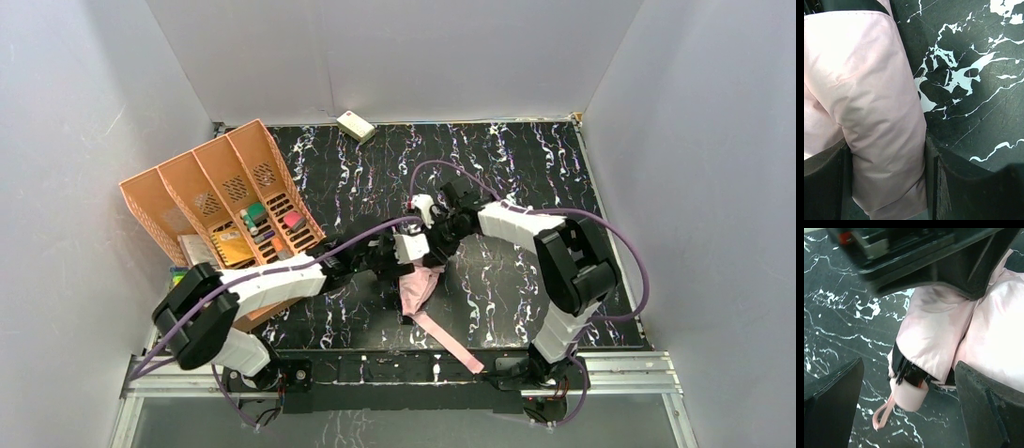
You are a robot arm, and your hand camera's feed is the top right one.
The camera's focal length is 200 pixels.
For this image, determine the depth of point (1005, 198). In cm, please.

Its depth is about 4.5 cm.

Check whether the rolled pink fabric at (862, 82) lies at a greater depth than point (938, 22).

No.

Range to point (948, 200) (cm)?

About 7.9 cm.

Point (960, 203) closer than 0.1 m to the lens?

Yes.

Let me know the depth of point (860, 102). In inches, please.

Its depth is about 3.9 in.

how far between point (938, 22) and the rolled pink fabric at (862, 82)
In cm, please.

About 7.5 cm apart.

